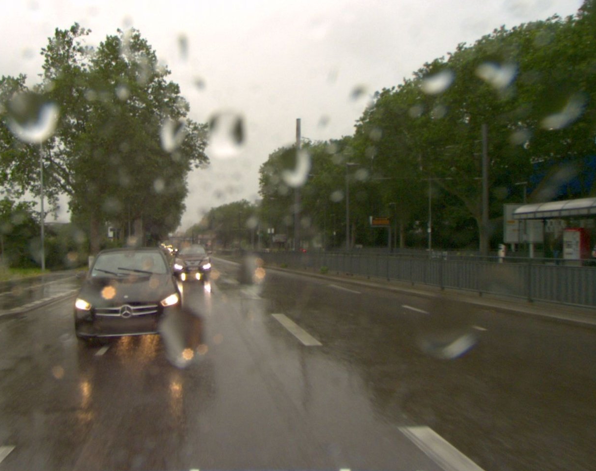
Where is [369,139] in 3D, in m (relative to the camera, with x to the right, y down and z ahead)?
(6.12, -9.20, 46.02)

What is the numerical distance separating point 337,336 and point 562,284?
4446 millimetres

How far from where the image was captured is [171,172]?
3743 cm

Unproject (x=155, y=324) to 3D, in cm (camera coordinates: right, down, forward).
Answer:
(-219, 135, 642)

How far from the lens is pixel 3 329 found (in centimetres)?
834

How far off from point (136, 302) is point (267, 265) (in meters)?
25.0

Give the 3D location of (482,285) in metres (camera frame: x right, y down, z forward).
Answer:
(4.02, 1.18, 11.60)

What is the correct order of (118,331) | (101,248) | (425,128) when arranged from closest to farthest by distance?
1. (118,331)
2. (101,248)
3. (425,128)

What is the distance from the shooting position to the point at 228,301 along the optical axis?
12809mm

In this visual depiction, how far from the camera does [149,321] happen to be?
6409mm

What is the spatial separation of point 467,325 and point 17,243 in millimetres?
28365

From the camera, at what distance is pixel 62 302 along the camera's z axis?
12.7 metres

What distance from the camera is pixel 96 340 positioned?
6.22 metres

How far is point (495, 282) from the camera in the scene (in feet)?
36.9

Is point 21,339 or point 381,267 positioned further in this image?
point 381,267

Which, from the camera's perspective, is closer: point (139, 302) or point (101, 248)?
point (139, 302)

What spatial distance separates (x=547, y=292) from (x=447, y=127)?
105 ft

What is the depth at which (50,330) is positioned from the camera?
8211mm

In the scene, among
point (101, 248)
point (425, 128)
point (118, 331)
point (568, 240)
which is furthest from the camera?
point (425, 128)

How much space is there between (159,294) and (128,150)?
79.0ft

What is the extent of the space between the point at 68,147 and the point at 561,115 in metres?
33.5

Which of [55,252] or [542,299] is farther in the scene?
[55,252]

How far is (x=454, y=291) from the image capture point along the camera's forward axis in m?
12.5
